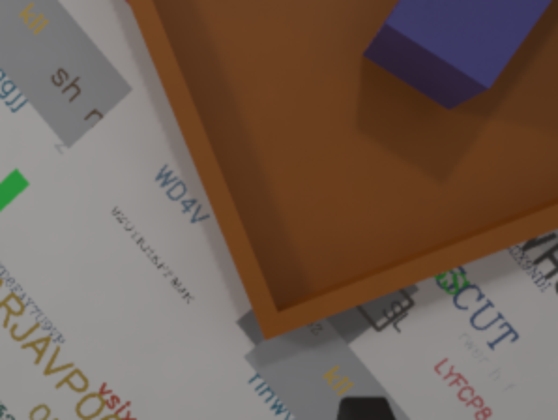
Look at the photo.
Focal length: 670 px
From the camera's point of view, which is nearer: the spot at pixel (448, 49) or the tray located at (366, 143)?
the spot at pixel (448, 49)
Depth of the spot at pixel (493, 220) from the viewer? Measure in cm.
approx. 21.9 centimeters
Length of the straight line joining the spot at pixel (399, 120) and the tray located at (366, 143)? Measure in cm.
approx. 1.2 centimeters
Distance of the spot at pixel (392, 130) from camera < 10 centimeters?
no
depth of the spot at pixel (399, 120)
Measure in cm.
approx. 21.8 centimeters
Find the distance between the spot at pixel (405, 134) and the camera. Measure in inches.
approx. 8.6 inches
